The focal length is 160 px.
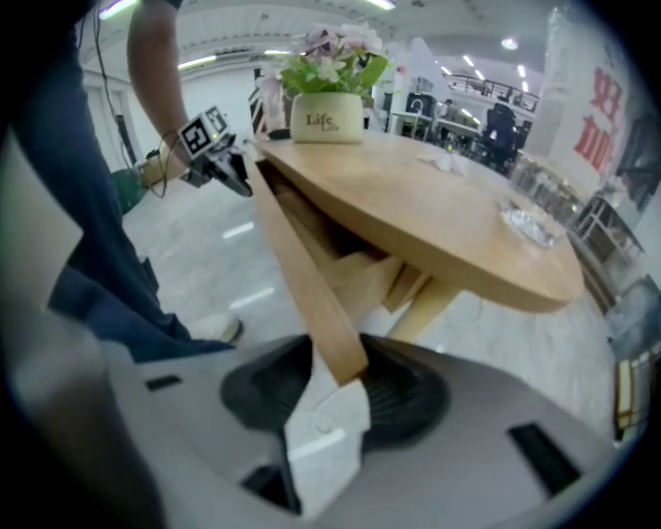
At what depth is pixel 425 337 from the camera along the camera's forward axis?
0.47 metres

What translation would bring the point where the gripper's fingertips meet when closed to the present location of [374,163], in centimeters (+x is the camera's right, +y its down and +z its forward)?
(4.7, -15.0, 3.2)

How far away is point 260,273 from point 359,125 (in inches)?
24.27

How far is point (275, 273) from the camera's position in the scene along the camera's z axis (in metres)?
0.63

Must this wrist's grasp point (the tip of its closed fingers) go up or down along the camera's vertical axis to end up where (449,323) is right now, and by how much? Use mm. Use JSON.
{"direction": "down", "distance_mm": 192}

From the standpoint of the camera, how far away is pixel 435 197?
0.318 ft

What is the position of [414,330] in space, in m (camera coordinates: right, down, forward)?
(0.107, 0.093, 0.184)

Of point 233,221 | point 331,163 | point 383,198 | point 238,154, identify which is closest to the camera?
point 383,198

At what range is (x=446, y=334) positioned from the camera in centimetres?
46.9

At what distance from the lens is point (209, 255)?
677 mm

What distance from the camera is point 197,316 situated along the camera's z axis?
479 millimetres

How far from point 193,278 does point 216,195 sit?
0.99 meters

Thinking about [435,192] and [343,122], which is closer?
[435,192]

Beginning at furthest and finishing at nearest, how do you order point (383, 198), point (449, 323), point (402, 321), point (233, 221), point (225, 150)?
point (233, 221)
point (449, 323)
point (225, 150)
point (402, 321)
point (383, 198)

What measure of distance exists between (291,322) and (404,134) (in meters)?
4.20

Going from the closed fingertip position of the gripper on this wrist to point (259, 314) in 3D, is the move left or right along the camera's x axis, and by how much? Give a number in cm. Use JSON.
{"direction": "left", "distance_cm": 26.2}

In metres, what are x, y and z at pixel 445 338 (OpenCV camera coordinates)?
(0.404, 0.284, 0.459)

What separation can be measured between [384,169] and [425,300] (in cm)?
13.7

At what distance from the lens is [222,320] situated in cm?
42.8

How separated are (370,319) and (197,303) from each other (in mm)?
697

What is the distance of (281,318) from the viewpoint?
1.650 feet

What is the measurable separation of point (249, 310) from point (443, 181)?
2.075 feet

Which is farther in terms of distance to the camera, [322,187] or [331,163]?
[331,163]

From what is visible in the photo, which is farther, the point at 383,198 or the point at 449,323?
the point at 449,323

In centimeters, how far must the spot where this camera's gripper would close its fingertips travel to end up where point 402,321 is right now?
13.3

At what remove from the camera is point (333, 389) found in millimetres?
359

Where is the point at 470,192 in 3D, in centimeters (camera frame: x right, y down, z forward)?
(13.0, -6.5, 11.3)
